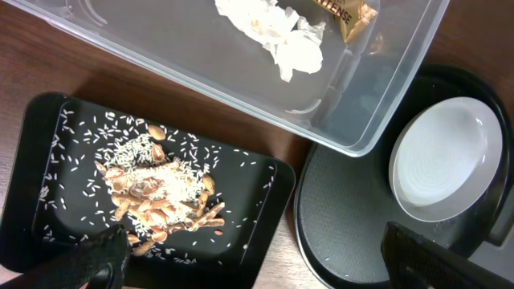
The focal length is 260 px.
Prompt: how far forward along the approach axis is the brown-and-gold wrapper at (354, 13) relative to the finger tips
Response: It's 24.4 centimeters.

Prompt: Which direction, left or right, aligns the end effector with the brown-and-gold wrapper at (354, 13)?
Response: Right, I think.

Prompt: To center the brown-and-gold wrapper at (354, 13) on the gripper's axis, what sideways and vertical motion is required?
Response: Move 10.5 centimeters right and 7.7 centimeters up.

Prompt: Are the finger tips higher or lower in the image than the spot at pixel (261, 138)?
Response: The finger tips are lower in the image.

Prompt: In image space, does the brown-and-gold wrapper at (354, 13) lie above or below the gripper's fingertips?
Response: The brown-and-gold wrapper at (354, 13) appears above the gripper's fingertips in the image.

